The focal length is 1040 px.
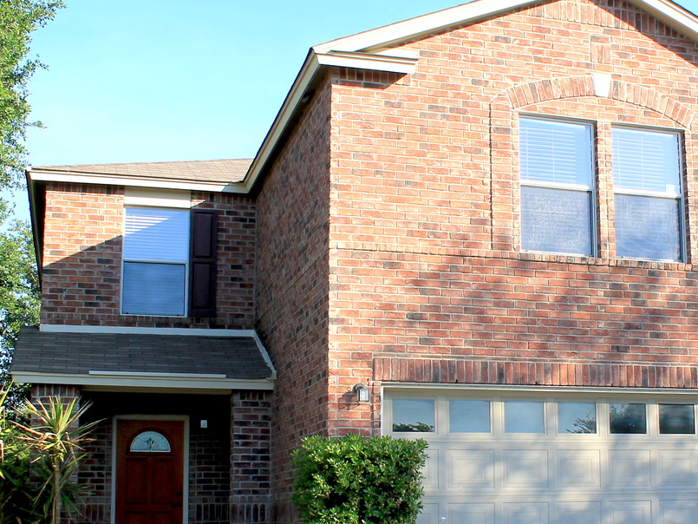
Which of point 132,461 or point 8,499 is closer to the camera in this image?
point 8,499

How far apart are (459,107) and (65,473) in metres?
5.84

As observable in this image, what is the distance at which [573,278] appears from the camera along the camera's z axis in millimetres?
11343

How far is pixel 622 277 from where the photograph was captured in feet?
37.6

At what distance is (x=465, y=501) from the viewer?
10857mm

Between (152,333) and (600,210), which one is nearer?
(600,210)

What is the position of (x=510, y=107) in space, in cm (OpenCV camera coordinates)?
(180, -173, 1167)

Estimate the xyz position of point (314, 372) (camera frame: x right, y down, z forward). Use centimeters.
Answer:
(-37, 119, 1131)

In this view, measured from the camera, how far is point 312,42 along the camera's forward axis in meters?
11.4

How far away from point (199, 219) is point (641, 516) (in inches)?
298

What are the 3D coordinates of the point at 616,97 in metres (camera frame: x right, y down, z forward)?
(3.08, -1.91, 11.93)

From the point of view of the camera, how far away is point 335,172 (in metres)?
11.2

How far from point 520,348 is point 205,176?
21.1 feet

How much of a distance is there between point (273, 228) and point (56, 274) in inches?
120

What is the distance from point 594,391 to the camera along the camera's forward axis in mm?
11248

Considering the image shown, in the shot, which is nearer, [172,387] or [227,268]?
[172,387]

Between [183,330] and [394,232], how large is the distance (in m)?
4.81

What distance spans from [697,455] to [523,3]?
552 cm

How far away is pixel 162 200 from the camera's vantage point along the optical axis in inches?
601

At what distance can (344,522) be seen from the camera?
9473mm

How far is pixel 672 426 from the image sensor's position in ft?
37.6
